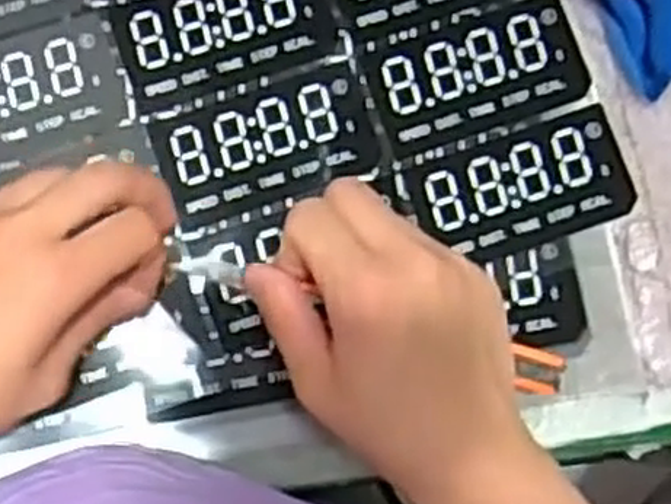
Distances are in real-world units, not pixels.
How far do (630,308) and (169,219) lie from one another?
200 millimetres

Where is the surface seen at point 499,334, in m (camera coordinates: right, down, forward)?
(0.060, 0.031, 0.405)

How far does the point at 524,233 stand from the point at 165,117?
15.7cm

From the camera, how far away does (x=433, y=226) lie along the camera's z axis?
0.446 meters

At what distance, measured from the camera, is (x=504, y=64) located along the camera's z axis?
45.8cm

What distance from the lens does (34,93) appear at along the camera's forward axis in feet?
1.389

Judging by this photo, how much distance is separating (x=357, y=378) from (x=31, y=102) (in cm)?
17.7

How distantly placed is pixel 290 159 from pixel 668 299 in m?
0.171

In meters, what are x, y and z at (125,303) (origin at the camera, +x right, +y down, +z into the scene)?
(-0.080, 0.020, 0.392)

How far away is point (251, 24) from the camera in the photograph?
44.1 centimetres

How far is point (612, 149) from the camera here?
1.505ft

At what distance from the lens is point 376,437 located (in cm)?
37.4

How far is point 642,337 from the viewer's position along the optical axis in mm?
464

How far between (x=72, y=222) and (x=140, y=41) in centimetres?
10.6

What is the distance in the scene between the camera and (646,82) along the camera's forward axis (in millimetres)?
461

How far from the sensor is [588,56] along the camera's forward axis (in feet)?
1.537

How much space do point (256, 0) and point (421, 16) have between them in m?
0.071

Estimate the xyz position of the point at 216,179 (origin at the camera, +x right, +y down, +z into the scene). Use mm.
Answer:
(-50, -30, 433)
